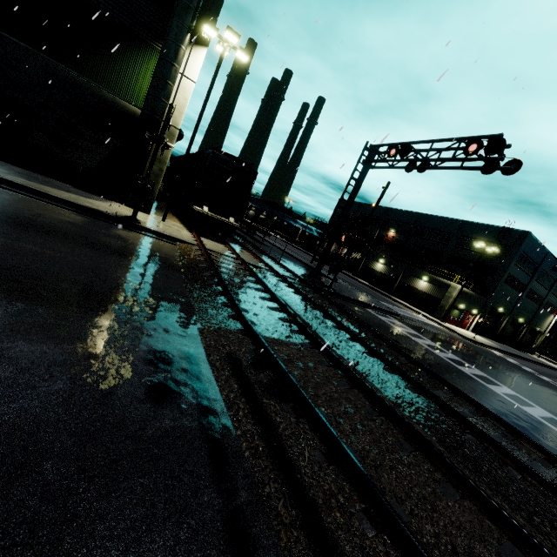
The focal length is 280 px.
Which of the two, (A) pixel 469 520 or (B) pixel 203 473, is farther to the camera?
(A) pixel 469 520

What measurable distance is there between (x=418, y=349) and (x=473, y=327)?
1252 inches

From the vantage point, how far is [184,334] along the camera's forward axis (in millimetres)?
5492

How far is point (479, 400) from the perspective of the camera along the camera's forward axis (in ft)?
32.3

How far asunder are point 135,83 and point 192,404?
1634 cm

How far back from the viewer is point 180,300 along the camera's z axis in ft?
22.9

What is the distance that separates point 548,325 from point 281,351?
65180mm

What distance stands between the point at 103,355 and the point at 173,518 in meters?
2.42

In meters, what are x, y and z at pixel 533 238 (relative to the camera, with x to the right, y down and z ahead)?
(34.19, -5.42, 37.28)

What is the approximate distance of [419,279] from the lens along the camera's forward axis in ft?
125

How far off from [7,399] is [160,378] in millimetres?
1615

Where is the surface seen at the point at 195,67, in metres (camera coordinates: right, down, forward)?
(-4.32, -10.98, 14.48)

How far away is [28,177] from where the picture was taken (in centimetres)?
1182

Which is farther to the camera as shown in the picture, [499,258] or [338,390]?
[499,258]

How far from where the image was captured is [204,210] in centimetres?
1619

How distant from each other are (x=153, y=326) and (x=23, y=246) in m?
3.72

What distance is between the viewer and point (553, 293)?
46062 millimetres

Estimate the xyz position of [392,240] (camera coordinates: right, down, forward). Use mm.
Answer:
(20187, -6729, 49500)

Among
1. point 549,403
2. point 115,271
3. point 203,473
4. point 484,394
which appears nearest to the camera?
point 203,473

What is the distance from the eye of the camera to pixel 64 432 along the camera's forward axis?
273cm

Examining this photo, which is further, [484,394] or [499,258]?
[499,258]

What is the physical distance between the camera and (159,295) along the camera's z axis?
675 cm

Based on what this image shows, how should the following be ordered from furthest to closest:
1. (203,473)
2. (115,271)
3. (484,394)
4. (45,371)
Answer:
(484,394), (115,271), (45,371), (203,473)
